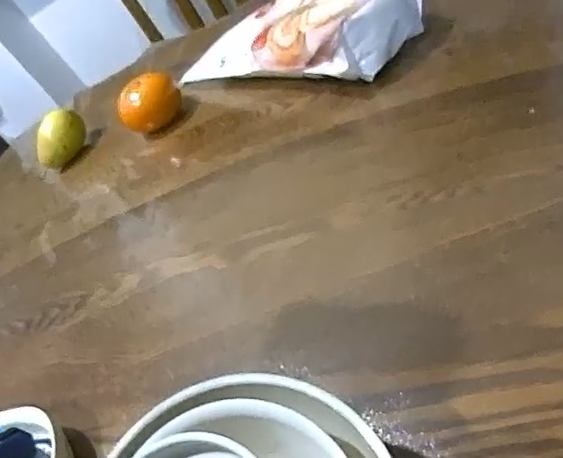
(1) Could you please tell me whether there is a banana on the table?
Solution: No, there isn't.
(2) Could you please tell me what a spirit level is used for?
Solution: It is used to check whether a surface is perfectly horizontal or vertical.
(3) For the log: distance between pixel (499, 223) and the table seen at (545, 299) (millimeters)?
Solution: 53 millimeters
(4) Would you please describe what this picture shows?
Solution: A wooden table holds an orange, a yellow-green fruit, a white bag with a printed design, some nested pale round dishes, and part of a white container with something dark blue in it.
